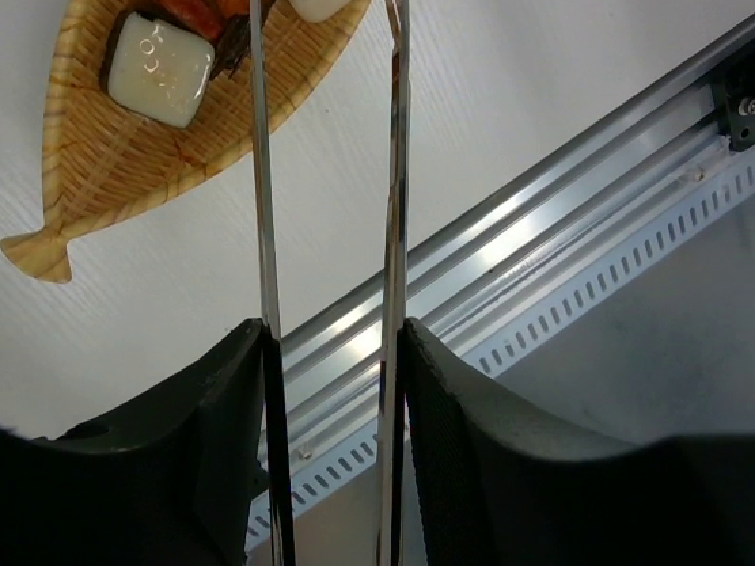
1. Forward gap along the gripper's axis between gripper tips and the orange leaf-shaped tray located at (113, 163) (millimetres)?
118 millimetres along the approach axis.
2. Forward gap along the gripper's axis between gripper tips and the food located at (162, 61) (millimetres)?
134 millimetres along the approach axis.
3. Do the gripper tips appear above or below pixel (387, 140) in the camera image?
The gripper tips appear below pixel (387, 140) in the camera image.
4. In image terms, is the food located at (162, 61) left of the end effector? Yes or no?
Yes.
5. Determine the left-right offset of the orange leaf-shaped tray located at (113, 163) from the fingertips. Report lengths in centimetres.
Looks like 10.5 centimetres to the left.
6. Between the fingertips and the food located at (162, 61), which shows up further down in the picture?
In the picture, the fingertips appear further down.
